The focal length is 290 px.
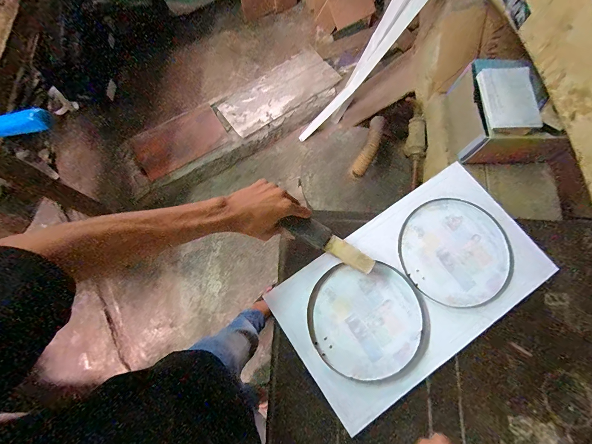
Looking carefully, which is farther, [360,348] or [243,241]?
[243,241]

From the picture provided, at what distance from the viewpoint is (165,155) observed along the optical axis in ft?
4.505

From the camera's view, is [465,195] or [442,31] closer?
[465,195]

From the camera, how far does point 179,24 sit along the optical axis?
1.630 m

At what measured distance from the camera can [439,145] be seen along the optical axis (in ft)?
3.006

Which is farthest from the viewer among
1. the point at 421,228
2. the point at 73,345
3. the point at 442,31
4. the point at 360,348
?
the point at 73,345

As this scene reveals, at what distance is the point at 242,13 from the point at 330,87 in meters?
0.762

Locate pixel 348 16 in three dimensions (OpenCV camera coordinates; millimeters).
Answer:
(307, -1205, 1690)

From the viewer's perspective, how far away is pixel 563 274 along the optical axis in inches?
20.45

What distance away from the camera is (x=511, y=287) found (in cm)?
51.1

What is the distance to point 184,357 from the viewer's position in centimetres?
49.4

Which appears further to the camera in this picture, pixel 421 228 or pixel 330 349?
pixel 421 228

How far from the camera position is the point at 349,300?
511 mm

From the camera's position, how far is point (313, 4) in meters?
1.674

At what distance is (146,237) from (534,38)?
1410 mm

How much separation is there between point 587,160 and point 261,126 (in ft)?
3.942

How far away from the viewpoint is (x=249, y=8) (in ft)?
5.487

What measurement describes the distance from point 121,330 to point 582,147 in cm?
159.1

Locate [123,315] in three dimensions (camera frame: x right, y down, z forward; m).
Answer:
(-0.778, 0.421, 1.303)

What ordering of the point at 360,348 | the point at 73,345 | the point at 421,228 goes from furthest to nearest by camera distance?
the point at 73,345, the point at 421,228, the point at 360,348

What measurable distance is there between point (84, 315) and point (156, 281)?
12.33 inches

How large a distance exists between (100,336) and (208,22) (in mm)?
1747

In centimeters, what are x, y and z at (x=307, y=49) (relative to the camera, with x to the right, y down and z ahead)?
(6.4, -92.1, 154.0)
